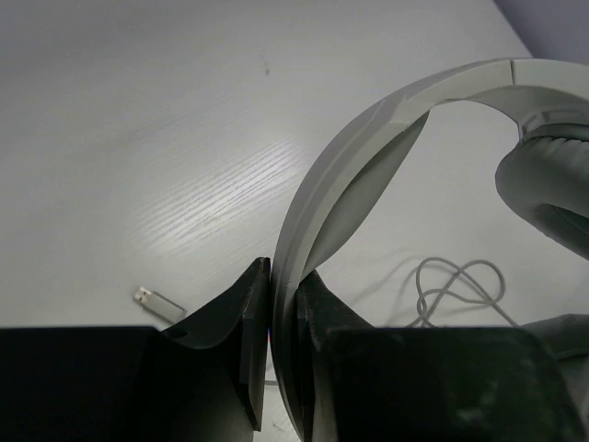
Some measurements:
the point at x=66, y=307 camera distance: 0.304 m
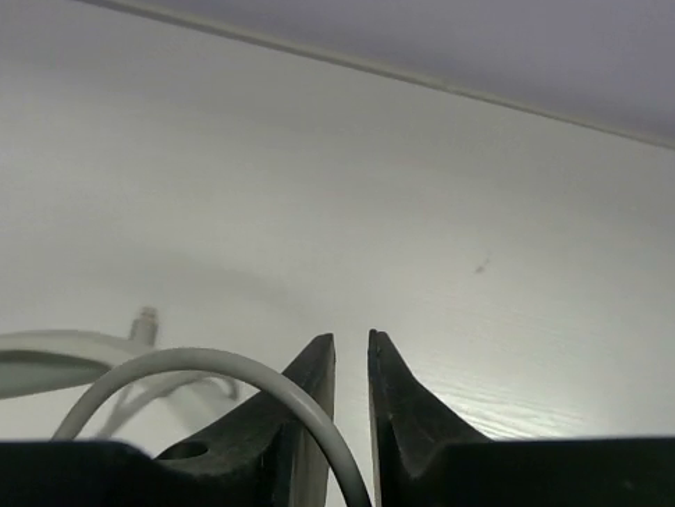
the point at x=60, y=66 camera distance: 0.584 m
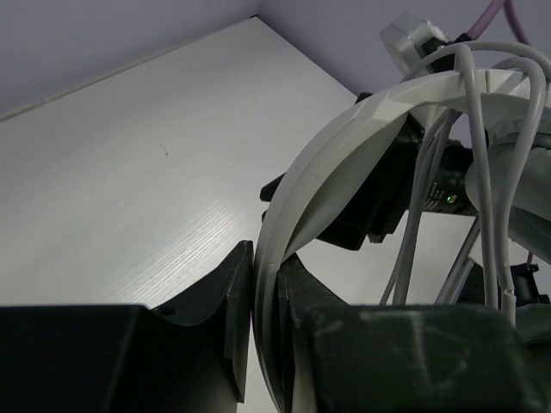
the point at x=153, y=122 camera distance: 0.589 m
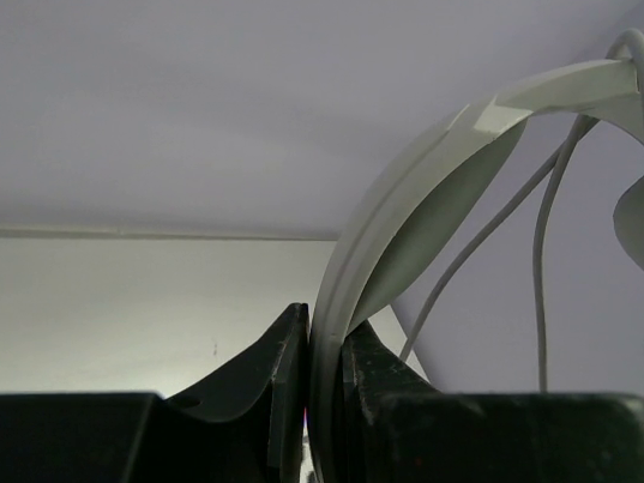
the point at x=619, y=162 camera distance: 0.734 m
